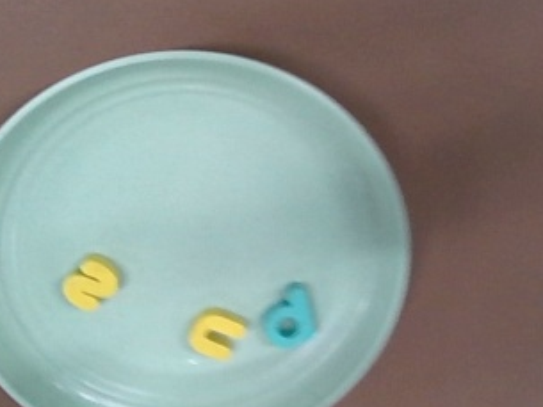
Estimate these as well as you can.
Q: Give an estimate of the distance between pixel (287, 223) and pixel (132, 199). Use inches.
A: About 2.8 inches, straight-line.
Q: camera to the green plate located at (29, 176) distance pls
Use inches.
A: About 11.9 inches from the camera.
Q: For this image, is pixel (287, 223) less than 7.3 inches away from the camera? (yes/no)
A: No.
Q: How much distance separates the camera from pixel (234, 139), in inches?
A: 12.3 inches or so.
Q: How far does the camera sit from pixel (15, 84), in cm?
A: Its depth is about 29.9 centimetres.
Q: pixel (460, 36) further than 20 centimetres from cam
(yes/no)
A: Yes.
